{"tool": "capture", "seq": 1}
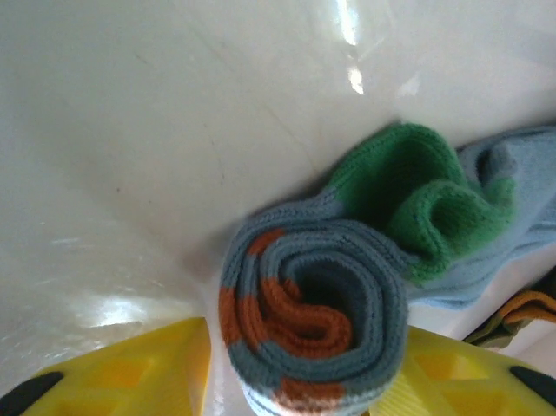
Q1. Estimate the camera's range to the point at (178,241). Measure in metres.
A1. 0.072 metres

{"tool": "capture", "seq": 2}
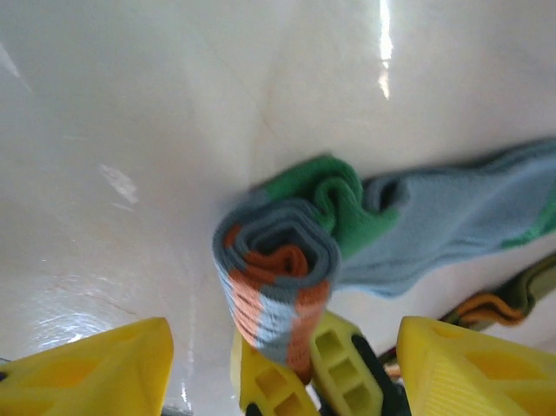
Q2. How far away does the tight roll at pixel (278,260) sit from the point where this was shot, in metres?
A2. 0.108 metres

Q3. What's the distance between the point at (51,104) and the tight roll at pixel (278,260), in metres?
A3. 0.072 metres

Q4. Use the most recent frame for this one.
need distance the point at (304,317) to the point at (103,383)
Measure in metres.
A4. 0.061 metres

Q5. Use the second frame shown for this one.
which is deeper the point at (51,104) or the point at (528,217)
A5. the point at (528,217)

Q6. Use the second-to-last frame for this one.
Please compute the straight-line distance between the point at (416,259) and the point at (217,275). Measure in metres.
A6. 0.047 metres

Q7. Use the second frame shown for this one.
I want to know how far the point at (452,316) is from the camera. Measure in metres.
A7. 0.306 metres

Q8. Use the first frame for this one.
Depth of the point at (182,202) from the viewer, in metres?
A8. 0.066 metres

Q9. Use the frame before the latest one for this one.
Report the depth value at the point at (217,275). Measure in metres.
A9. 0.085 metres

